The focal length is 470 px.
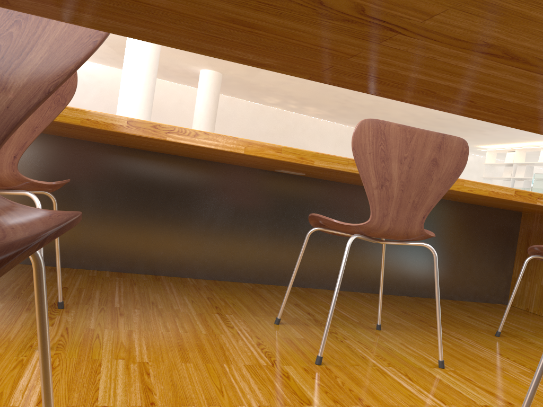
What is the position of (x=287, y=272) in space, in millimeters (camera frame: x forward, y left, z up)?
(2349, -81, -343)

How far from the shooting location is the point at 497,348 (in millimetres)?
1739

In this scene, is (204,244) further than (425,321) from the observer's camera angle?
Yes

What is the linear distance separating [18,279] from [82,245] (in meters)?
0.36

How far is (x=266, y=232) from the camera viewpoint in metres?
2.30

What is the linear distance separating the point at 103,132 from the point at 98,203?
2.20ft

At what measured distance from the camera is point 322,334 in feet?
5.23

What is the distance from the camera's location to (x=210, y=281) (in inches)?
86.8

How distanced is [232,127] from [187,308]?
933 cm

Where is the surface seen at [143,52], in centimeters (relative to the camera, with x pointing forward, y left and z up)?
(584, 159, 188)

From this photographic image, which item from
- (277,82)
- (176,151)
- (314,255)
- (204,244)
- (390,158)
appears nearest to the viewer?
(390,158)

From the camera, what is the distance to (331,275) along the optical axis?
2425mm

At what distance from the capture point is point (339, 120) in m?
11.2

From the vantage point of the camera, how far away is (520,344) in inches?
73.1

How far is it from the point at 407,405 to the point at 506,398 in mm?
337

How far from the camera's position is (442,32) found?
0.96ft

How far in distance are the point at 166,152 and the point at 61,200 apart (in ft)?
1.59

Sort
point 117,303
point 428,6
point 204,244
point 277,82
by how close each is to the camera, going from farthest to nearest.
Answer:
point 277,82
point 204,244
point 117,303
point 428,6

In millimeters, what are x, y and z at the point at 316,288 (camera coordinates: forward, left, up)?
(2403, -232, -435)

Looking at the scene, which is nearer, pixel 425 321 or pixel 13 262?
pixel 13 262

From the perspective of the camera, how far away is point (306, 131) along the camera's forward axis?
1130 cm

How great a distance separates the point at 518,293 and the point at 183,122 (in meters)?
8.69

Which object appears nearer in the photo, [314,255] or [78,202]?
[78,202]
